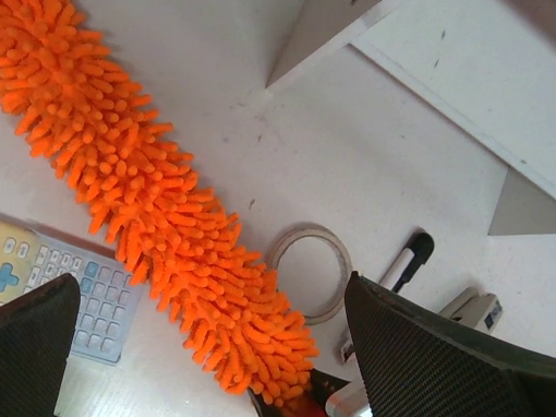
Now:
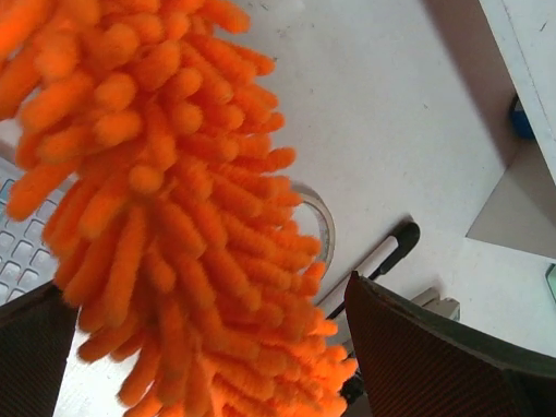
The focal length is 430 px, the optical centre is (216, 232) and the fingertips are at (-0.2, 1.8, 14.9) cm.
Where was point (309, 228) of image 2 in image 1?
[324, 256]
